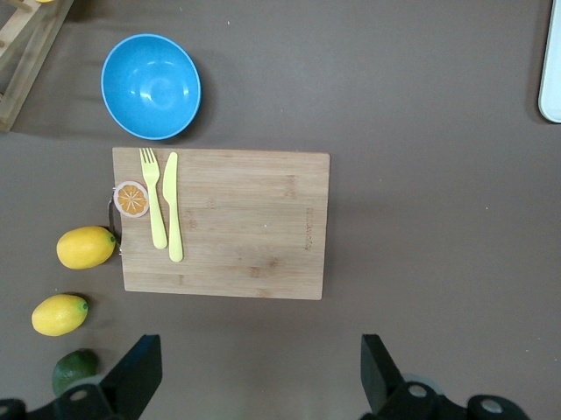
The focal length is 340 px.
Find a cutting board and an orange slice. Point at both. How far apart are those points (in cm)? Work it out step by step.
Cutting board: pixel (254, 205), depth: about 53.1 cm
Orange slice: pixel (129, 196), depth: about 53.0 cm
Offset across the image: about 19.7 cm
Depth offset = 53.1 - 53.0 = 0.1 cm
Distance = sqrt(offset across the image^2 + depth offset^2) = sqrt(19.7^2 + 0.1^2) = 19.7 cm
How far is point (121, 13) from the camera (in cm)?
48.0
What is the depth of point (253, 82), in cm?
49.5
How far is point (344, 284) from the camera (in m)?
0.563
